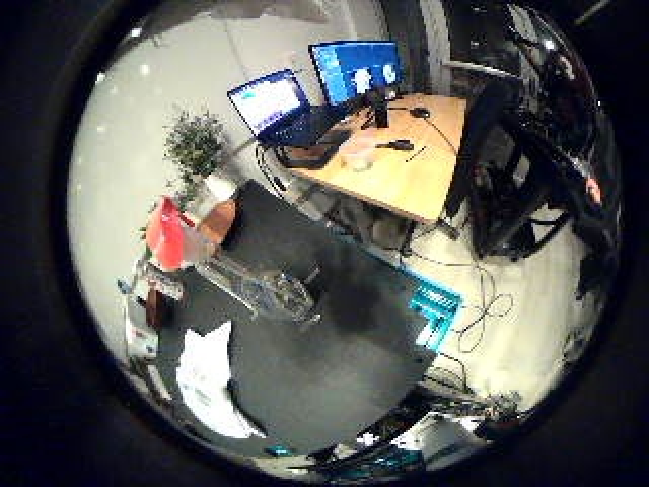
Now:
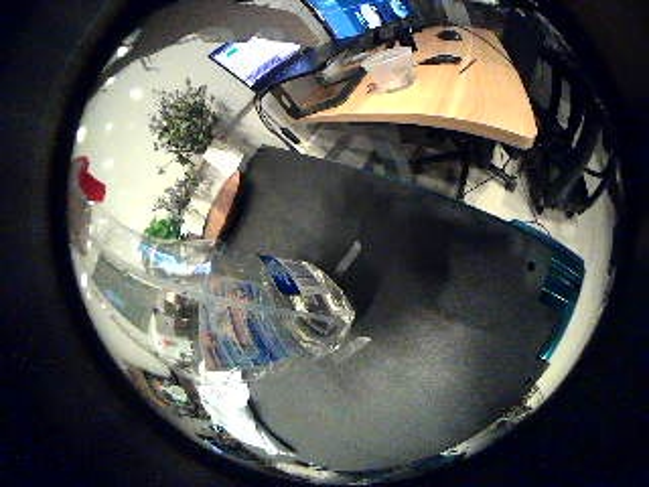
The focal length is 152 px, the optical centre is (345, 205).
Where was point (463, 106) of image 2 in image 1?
[396, 193]
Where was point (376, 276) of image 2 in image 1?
[325, 285]
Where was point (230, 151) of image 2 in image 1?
[226, 180]
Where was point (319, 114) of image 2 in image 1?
[303, 171]
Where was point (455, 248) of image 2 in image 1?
[363, 274]
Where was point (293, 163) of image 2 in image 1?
[280, 209]
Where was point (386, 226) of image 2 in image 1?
[333, 261]
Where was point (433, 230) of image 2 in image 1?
[354, 265]
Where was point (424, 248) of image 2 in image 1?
[349, 273]
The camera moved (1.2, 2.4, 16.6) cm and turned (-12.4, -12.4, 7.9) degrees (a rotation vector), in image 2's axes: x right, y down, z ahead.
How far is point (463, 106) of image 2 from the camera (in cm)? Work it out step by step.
Match in image 1: (396, 193)
Lens distortion: too large to triangulate
Estimated depth ≈ 17.6 cm
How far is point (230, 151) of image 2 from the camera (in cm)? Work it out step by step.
Match in image 1: (226, 180)
Lens distortion: too large to triangulate
Estimated depth ≈ 42.8 cm
